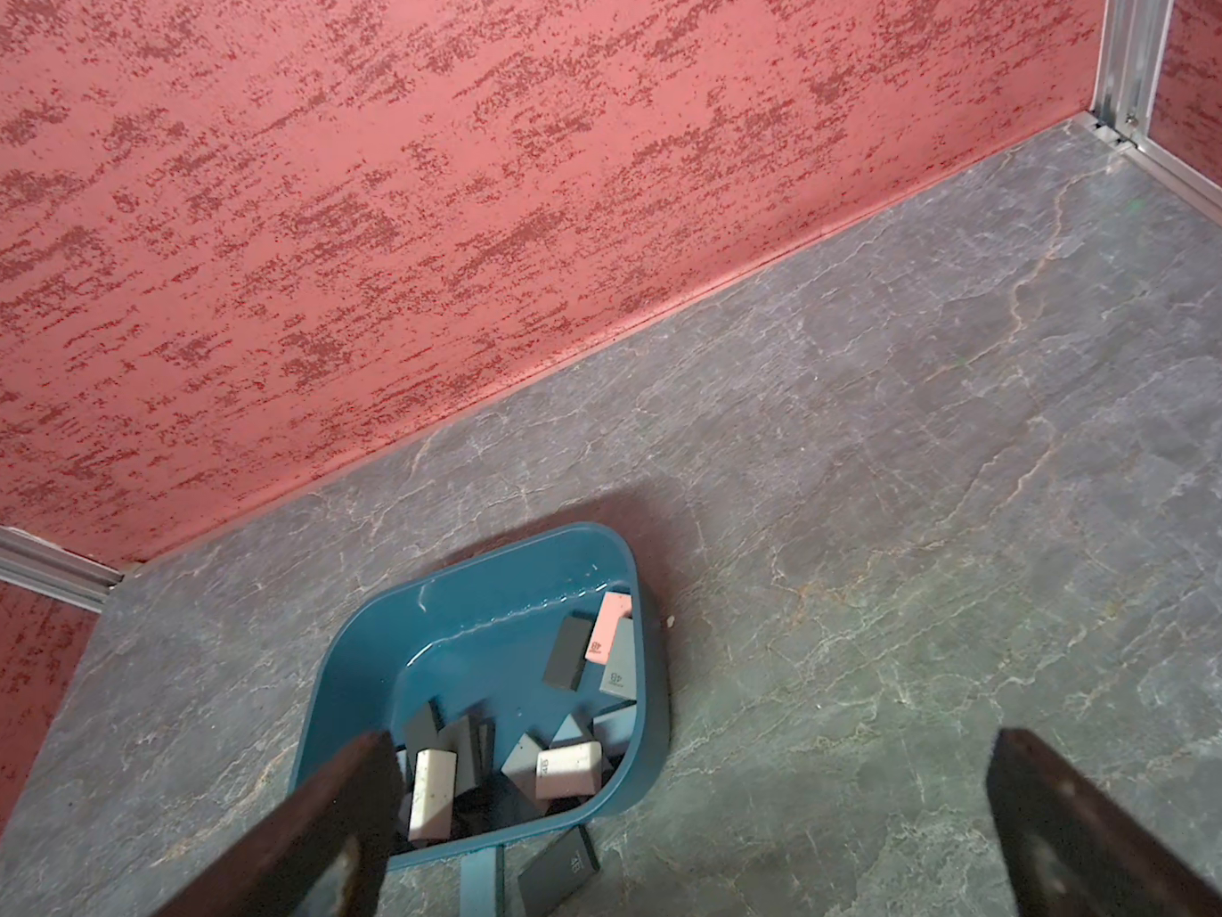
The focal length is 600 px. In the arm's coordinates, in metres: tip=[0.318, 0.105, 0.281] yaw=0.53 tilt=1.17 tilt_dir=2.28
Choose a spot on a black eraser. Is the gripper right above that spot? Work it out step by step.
Black eraser: pixel (563, 869)
Spot straight below the gripper: (909, 885)
Gap right in the picture ~ -0.189 m
Gap up in the picture ~ 0.008 m
Picture right, in the arm's axes = (cos(yaw), sin(yaw)) = (cos(0.53), sin(0.53)) = (0.863, 0.506)
Picture up, in the arm's axes = (-sin(yaw), cos(yaw)) = (-0.506, 0.863)
Move = gap right * picture right + gap up * picture up = -0.189 * (0.863, 0.506) + 0.008 * (-0.506, 0.863) = (-0.167, -0.089) m
Target = tip + move = (0.318, 0.105) + (-0.167, -0.089) = (0.151, 0.016) m
Length of the move = sqrt((-0.167)**2 + (-0.089)**2) = 0.189 m
Lined up (within 0.02 m)? 0.189 >= 0.02, so no
